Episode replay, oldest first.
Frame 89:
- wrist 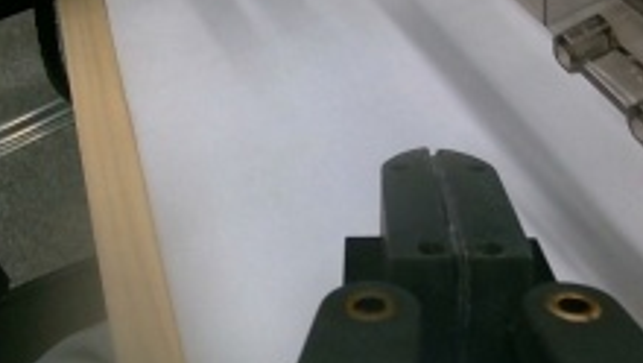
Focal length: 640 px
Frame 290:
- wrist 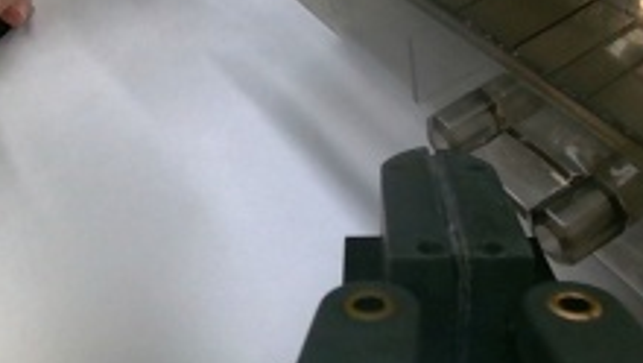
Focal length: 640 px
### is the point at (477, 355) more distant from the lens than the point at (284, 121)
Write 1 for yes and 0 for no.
0

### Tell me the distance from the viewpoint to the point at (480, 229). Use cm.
About 8.0cm

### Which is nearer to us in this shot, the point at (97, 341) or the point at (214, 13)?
The point at (97, 341)

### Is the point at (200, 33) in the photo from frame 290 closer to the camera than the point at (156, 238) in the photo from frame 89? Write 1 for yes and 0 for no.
0

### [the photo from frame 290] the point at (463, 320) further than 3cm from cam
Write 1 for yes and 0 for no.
1

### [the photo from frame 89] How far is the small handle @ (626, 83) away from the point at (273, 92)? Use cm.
About 12.0cm

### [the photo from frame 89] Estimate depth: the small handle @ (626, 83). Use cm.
About 12.4cm

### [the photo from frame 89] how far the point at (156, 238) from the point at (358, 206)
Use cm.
About 6.0cm

